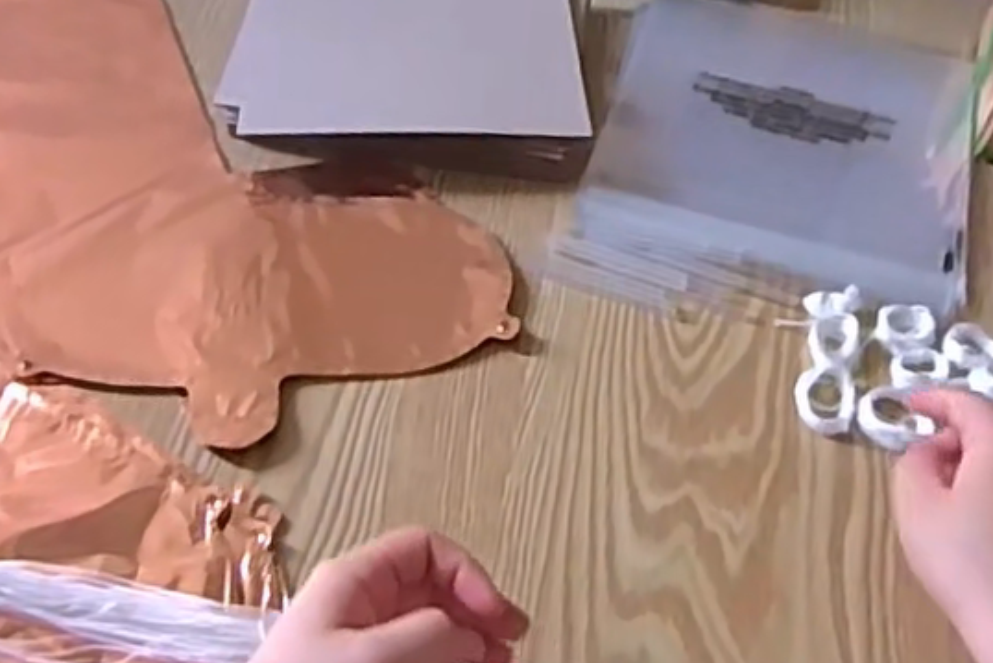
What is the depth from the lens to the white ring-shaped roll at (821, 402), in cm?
53.0
